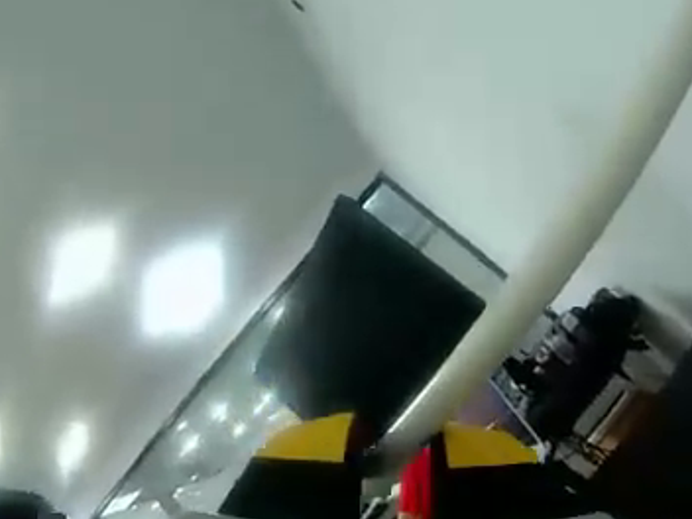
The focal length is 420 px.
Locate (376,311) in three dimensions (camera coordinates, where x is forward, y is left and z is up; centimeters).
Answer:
(87.4, -6.3, -11.0)

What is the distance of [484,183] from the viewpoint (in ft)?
5.25

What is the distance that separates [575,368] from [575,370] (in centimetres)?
1.1

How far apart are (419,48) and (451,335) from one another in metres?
0.81

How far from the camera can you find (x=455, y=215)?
2.39 m

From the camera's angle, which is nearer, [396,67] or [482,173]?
[396,67]

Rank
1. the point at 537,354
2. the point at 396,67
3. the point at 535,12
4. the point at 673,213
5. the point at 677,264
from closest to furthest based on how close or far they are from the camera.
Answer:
the point at 535,12 < the point at 673,213 < the point at 677,264 < the point at 396,67 < the point at 537,354

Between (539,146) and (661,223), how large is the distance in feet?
1.32

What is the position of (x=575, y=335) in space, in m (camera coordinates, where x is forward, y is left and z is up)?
(1.358, -0.838, -0.295)

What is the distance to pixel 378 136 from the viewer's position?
218.1 cm

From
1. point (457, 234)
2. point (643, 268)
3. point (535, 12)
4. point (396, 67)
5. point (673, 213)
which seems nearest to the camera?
point (535, 12)

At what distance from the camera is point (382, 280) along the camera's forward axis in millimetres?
845

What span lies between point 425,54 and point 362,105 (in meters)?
0.88

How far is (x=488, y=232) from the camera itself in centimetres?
215.6

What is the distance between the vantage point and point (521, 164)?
1.21 metres

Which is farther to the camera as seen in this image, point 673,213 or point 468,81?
point 468,81

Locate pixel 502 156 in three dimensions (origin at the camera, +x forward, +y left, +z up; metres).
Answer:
(1.275, -0.513, 0.340)

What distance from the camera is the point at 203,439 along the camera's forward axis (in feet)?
11.42

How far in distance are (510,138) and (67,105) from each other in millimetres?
1572

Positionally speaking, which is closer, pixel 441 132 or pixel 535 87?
pixel 535 87

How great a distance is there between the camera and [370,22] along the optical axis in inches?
44.98

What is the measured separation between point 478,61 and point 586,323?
40.06 inches

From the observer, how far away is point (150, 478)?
12.114 feet
